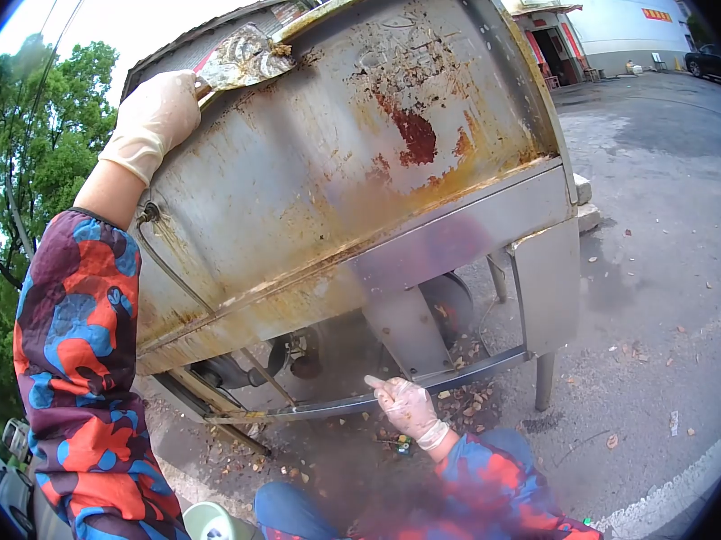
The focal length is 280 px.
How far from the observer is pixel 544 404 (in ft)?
2.101

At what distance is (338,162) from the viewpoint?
14.02 inches

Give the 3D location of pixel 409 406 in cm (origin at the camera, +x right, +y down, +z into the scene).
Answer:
(7.7, 21.1, 38.4)

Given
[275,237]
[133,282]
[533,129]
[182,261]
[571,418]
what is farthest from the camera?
[571,418]

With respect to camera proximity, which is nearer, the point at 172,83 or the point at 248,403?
the point at 172,83

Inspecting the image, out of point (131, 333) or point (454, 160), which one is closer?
point (131, 333)

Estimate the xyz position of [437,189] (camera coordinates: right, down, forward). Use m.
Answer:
(0.107, -0.112, 0.360)

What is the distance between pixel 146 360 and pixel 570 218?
1.068 meters

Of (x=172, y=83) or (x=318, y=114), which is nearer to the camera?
(x=172, y=83)

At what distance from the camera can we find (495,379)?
0.897 m

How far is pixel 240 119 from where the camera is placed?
1.067 feet

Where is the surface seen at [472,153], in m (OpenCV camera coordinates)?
(0.153, -0.157, 0.328)

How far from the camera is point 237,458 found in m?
1.100

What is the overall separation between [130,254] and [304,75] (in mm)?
299

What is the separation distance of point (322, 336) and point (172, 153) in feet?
3.407

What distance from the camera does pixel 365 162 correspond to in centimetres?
35.1

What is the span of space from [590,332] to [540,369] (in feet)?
1.632

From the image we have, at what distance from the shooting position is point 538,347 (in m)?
0.454

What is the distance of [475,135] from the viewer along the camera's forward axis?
0.314 meters

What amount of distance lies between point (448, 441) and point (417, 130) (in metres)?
0.455

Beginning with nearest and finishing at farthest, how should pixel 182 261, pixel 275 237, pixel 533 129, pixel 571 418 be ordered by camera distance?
pixel 533 129 < pixel 275 237 < pixel 182 261 < pixel 571 418

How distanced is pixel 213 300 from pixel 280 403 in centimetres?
109.0

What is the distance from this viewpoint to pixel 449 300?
1.589 ft
